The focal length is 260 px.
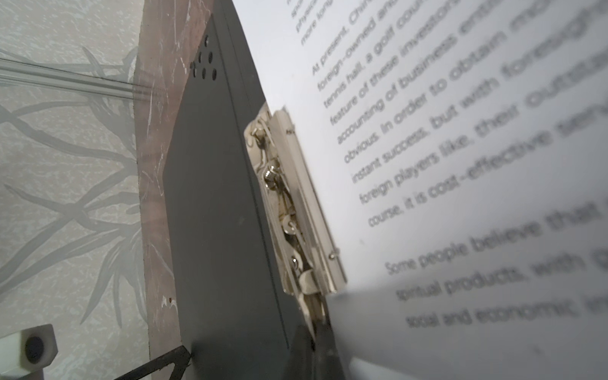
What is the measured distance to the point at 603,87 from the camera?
0.132 ft

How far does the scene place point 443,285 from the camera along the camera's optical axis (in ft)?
0.204

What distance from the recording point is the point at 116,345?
0.574 meters

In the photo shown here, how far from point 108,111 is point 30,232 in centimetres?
30.6

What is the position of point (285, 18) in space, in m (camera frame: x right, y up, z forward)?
(-0.007, 0.065, 0.105)

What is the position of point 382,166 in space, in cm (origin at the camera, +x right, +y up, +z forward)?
(2.3, 0.6, 7.3)

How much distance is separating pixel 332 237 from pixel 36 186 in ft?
2.458

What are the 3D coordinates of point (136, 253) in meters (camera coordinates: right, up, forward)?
(-0.407, -0.143, 0.634)

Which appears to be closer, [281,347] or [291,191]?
[291,191]

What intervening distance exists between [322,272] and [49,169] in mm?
755

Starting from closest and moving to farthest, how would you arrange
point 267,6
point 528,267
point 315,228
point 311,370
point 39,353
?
point 528,267
point 311,370
point 315,228
point 267,6
point 39,353

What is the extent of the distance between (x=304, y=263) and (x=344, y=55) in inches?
2.75

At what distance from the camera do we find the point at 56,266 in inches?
21.71

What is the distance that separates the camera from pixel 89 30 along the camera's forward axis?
0.530 meters

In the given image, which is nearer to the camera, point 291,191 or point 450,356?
point 450,356

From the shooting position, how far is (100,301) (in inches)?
22.70

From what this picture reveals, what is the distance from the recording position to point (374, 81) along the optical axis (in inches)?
2.87

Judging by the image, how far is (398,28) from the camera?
6.6cm

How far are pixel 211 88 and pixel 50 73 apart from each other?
68.1 centimetres

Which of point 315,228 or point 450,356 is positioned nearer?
point 450,356

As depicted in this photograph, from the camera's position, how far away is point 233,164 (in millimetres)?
163

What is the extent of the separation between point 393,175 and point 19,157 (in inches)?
31.39

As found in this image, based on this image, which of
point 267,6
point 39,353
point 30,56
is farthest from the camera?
point 30,56
